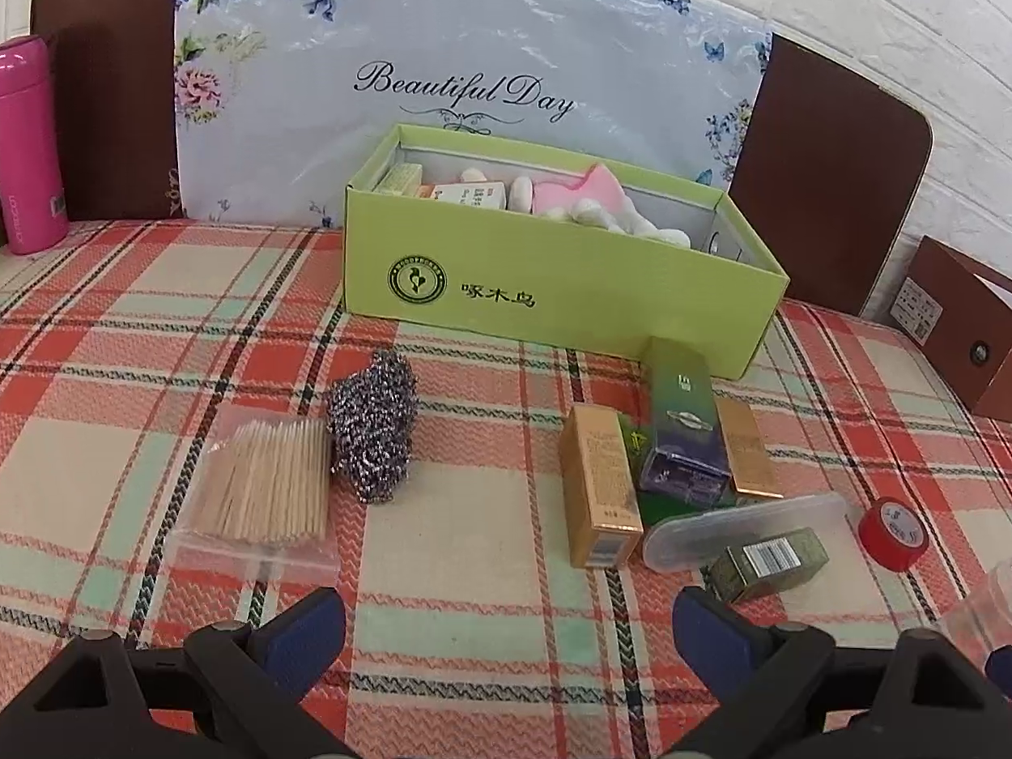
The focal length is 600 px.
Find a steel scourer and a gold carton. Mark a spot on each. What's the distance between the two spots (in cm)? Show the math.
Steel scourer: pixel (375, 427), depth ≈ 26.0 cm
Gold carton: pixel (597, 483), depth ≈ 26.5 cm
Gap in the image plane ≈ 10.1 cm
Depth gap = 26.5 - 26.0 = 0.5 cm
Straight-line distance = √(gap in the image plane² + depth gap²) = √(10.1² + 0.5²) = 10.1 cm
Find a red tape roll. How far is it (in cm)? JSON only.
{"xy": [895, 534], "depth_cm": 30.1}
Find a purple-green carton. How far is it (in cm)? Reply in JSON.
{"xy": [682, 419], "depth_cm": 28.8}
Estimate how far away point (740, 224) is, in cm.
41.1
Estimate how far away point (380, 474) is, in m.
0.260
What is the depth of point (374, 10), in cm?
35.8
